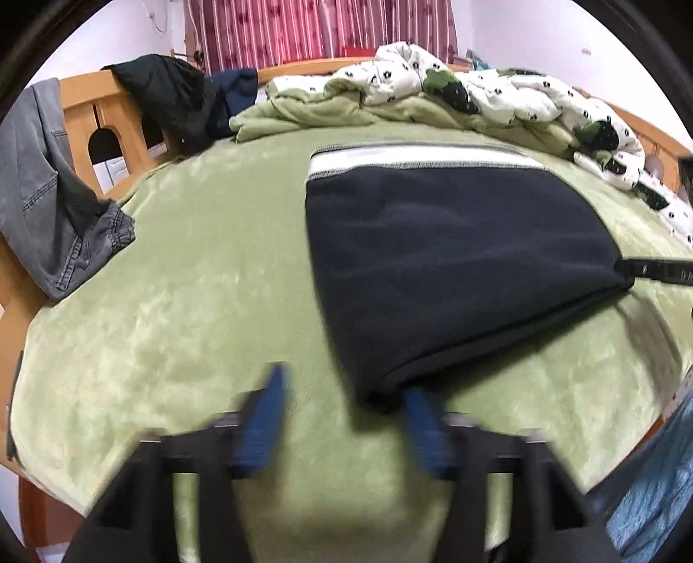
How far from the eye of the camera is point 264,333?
0.543ft

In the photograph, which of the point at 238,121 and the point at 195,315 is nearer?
the point at 195,315

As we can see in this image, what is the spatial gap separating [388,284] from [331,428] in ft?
0.266

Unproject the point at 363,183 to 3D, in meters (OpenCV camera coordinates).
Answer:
(0.020, -0.111, 0.236)

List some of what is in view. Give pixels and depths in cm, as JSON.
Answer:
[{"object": "green bed", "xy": [195, 281], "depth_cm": 21.2}]

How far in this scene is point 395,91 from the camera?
23.54 inches

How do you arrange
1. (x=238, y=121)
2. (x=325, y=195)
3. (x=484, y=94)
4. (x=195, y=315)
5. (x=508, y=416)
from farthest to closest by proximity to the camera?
(x=238, y=121) > (x=484, y=94) > (x=325, y=195) > (x=195, y=315) > (x=508, y=416)

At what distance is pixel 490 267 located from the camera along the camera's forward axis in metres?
0.142

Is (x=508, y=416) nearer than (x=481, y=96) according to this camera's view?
Yes

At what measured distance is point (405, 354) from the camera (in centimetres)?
10.7

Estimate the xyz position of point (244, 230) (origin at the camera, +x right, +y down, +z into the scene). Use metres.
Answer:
(-0.105, -0.076, 0.267)

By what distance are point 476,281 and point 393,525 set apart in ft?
0.434

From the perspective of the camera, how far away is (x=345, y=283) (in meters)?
0.156

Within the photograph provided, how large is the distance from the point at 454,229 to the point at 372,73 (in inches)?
29.18

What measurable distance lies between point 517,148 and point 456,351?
0.785 meters

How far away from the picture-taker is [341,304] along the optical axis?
0.477ft

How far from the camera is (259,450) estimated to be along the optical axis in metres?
0.070

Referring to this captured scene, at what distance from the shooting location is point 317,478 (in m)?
0.104
